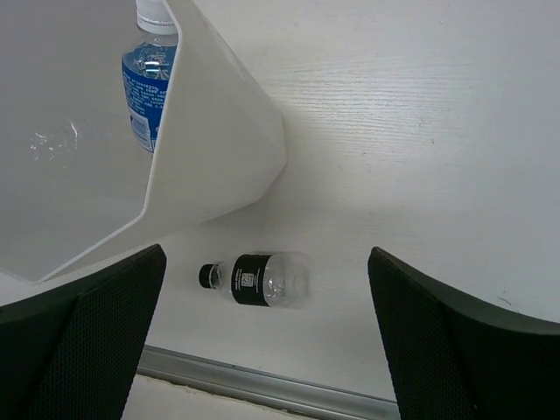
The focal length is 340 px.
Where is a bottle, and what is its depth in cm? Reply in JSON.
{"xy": [271, 279], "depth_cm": 39.0}
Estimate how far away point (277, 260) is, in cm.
40.8
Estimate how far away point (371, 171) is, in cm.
40.5
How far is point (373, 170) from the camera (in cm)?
40.5
